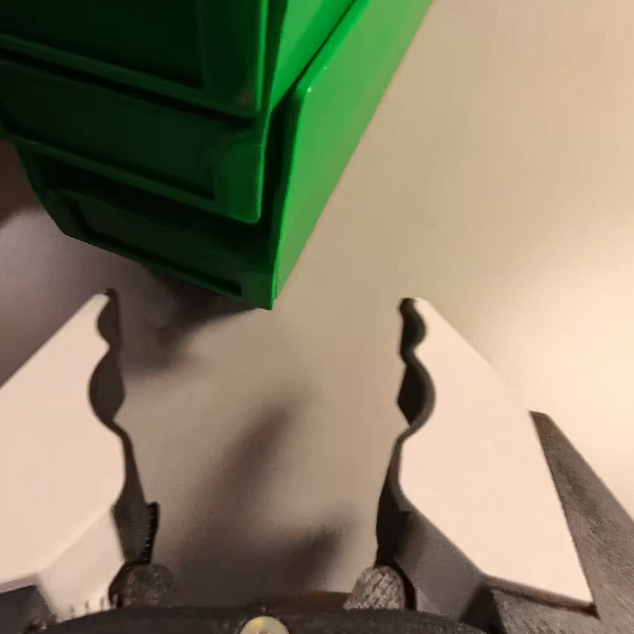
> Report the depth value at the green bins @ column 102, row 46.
approximately 3.7 in
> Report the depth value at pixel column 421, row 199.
approximately 9.1 in
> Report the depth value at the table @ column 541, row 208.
approximately 9.1 in
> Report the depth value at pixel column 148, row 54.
approximately 3.6 in
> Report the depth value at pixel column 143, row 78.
approximately 3.8 in
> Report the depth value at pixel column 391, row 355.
approximately 7.3 in
